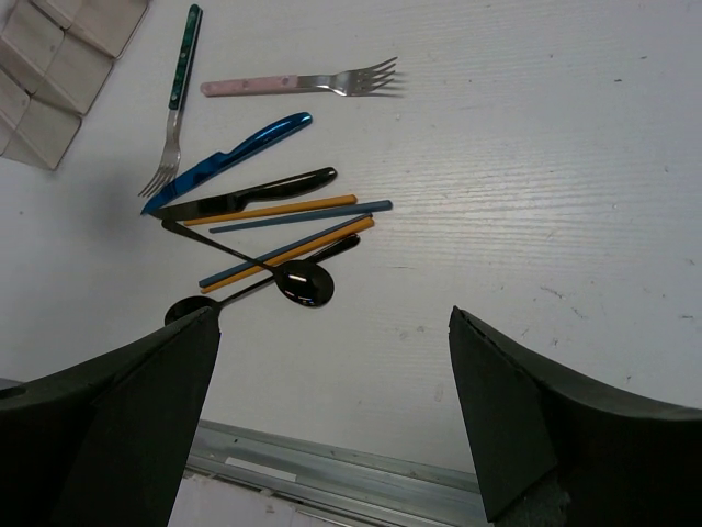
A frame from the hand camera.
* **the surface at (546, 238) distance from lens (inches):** 13
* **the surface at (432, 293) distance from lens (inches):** 14
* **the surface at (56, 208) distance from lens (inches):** 20
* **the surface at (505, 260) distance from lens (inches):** 13
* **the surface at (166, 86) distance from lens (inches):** 18
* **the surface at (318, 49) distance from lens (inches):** 16
